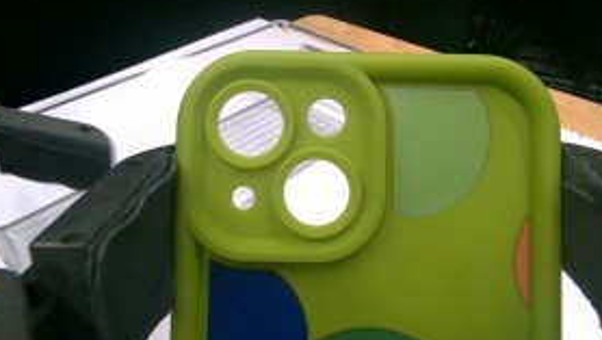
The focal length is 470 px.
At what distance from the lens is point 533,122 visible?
8.2 centimetres

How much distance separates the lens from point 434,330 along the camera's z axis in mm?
85

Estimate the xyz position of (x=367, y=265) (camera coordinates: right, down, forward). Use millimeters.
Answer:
(12, 17, 86)

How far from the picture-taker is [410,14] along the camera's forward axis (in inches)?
60.14

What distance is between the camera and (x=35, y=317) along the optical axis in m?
0.059

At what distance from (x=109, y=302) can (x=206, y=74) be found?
4.2 cm

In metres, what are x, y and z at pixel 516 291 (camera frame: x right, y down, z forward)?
(0.039, 0.022, 0.084)

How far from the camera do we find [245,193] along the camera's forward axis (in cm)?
8.6

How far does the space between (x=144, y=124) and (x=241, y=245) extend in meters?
0.324

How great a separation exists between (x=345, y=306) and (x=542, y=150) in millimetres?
45

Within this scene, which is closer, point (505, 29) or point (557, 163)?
point (557, 163)

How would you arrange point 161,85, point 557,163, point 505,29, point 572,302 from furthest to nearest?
point 505,29 → point 161,85 → point 572,302 → point 557,163

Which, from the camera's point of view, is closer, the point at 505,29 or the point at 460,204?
the point at 460,204

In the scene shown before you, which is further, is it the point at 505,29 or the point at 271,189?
the point at 505,29

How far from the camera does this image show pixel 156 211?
2.99 inches

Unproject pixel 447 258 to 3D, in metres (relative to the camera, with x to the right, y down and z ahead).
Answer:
(0.026, 0.016, 0.084)

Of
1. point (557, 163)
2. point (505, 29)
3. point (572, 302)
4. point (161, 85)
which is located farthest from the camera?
point (505, 29)

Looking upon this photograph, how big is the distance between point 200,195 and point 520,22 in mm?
2027

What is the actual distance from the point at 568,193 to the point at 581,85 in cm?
172.5

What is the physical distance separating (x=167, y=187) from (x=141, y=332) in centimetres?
2.3

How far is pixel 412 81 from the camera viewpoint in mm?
85

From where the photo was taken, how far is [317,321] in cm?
8.6

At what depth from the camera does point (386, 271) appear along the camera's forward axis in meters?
0.085
